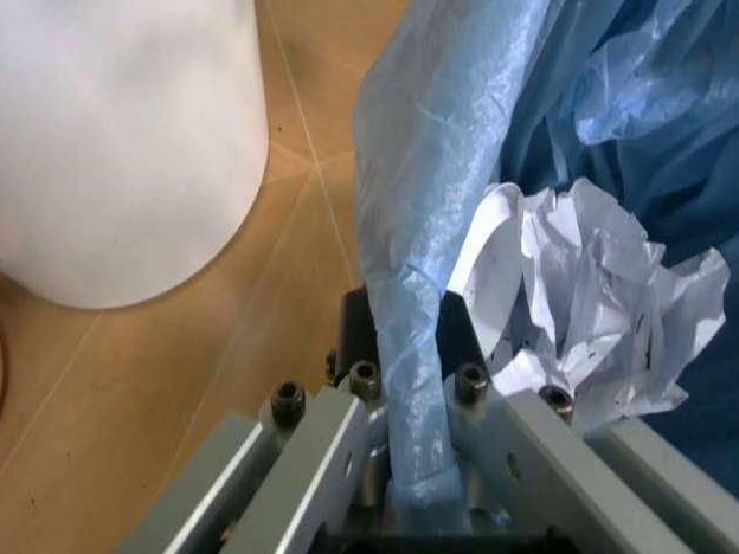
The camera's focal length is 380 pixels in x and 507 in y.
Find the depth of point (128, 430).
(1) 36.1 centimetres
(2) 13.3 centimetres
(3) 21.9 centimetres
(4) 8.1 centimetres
1
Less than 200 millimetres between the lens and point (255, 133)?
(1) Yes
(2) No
2
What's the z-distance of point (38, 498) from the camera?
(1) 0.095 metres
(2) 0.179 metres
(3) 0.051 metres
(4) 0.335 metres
4
